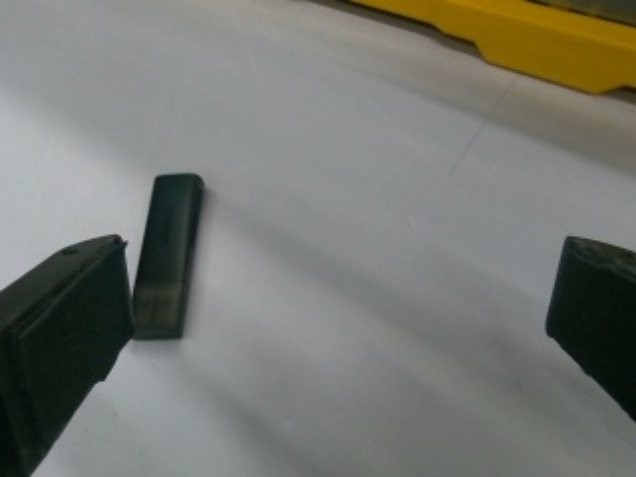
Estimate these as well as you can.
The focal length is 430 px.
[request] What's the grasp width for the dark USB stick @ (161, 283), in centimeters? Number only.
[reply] 1.6
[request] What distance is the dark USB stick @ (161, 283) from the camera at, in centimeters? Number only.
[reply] 13.6
